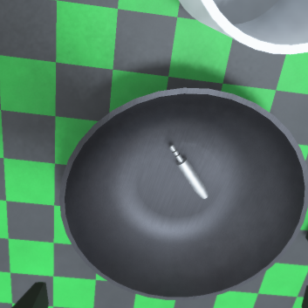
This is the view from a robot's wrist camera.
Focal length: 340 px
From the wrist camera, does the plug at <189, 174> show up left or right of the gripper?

right

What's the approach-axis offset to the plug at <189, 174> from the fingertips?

approx. 10.8 cm

